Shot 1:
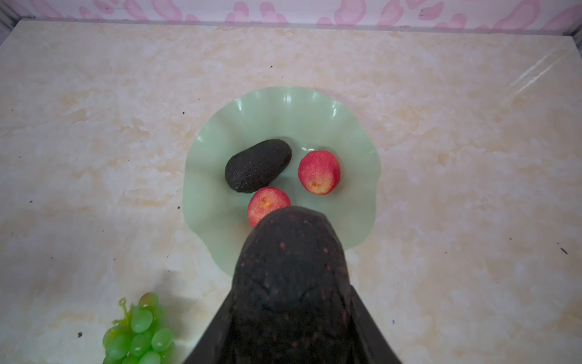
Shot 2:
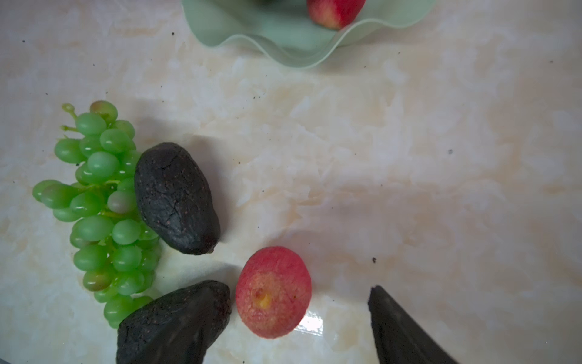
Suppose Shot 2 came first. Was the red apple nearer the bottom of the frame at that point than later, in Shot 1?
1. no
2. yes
2. yes
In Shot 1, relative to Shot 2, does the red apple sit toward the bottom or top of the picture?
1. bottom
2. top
2. top
